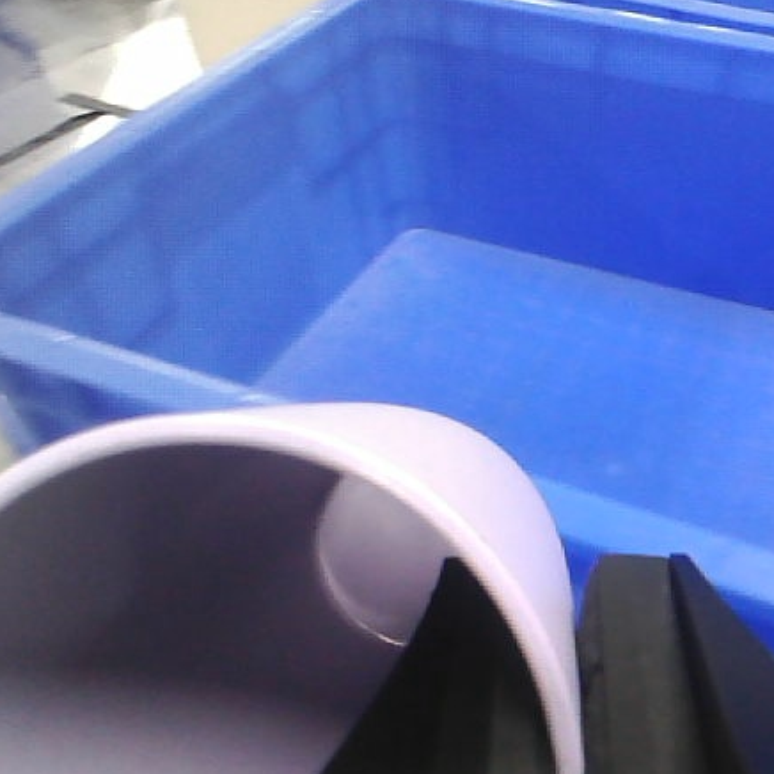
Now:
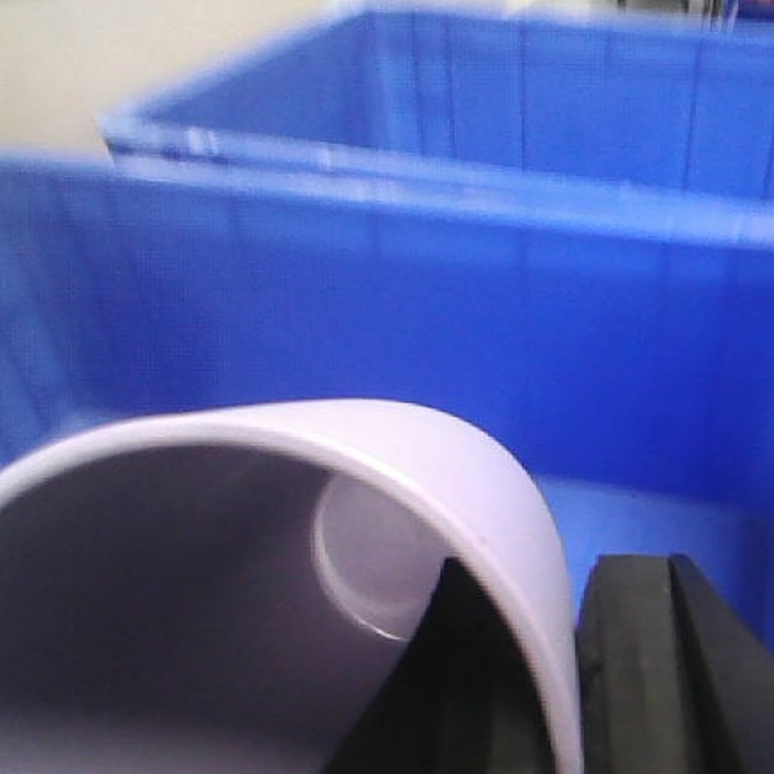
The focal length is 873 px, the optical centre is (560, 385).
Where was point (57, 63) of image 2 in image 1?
out of view
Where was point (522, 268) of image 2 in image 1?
out of view
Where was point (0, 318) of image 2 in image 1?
[374, 126]
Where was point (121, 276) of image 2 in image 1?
[478, 97]
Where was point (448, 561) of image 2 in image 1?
on the gripper
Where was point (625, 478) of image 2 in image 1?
out of view
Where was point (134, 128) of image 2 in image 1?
out of view
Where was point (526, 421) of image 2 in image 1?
out of view
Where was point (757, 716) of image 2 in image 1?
on the gripper
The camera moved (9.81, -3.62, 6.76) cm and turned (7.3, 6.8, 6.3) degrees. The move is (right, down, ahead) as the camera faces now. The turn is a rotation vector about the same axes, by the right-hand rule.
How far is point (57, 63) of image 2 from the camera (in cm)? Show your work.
In image 1: out of view, so can't triangulate
Estimated depth ≈ 48.7 cm
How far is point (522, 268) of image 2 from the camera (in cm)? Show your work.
In image 1: out of view, so can't triangulate
Estimated depth ≈ 38.7 cm
